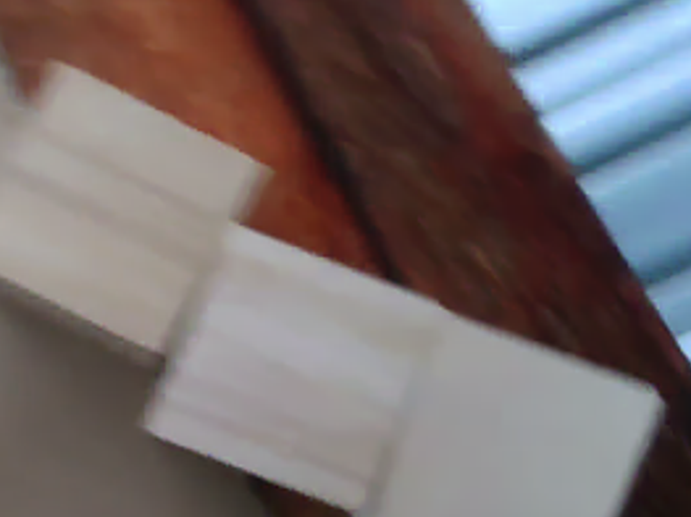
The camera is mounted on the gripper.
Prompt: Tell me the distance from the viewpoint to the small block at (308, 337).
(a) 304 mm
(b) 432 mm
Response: (a) 304 mm

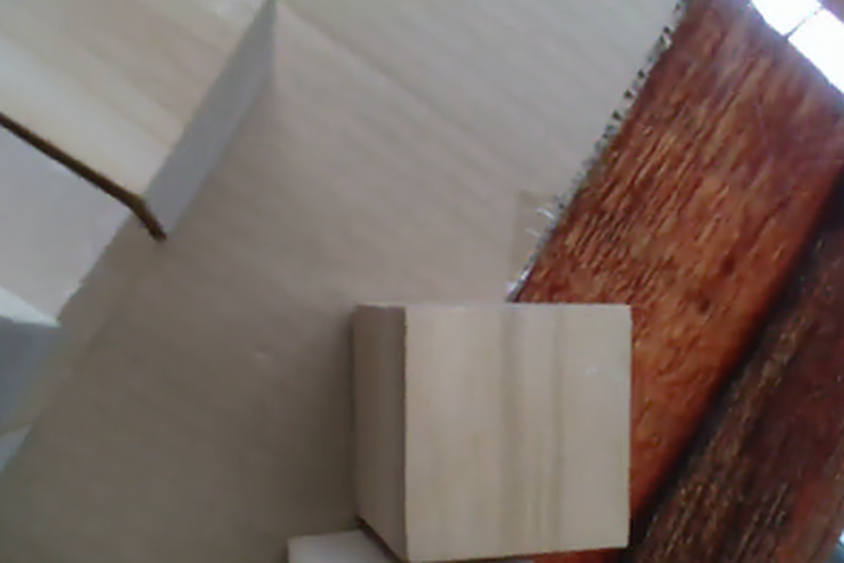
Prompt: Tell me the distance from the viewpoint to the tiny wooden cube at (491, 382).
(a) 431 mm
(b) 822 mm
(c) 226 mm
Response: (c) 226 mm

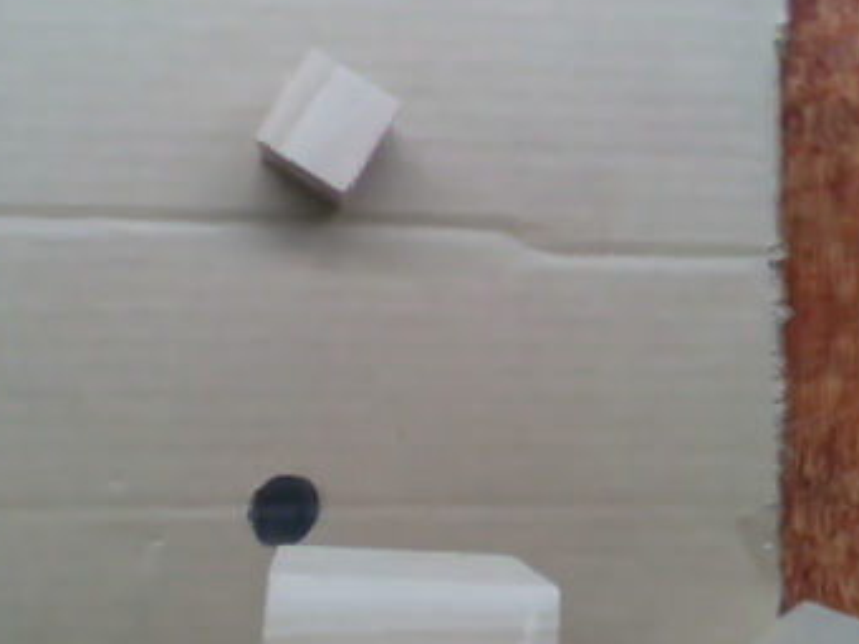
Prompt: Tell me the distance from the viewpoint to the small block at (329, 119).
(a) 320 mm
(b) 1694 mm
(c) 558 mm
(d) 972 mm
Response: (a) 320 mm

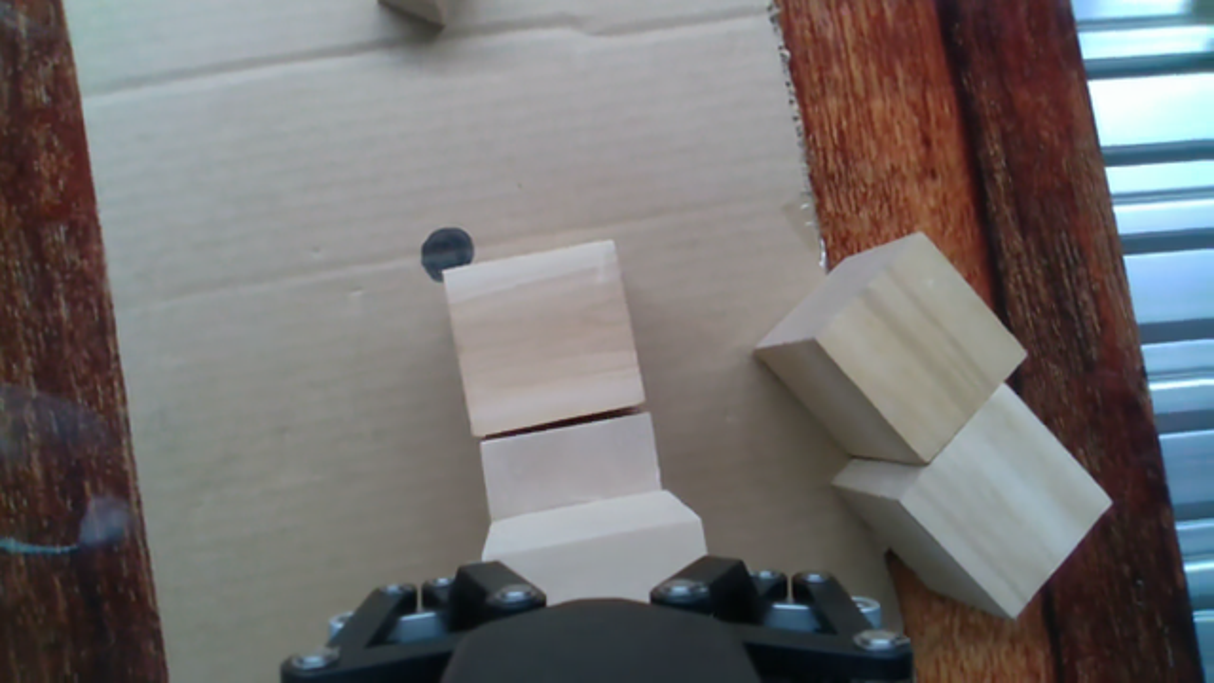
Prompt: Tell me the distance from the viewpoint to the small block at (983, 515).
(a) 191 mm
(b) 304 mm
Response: (b) 304 mm

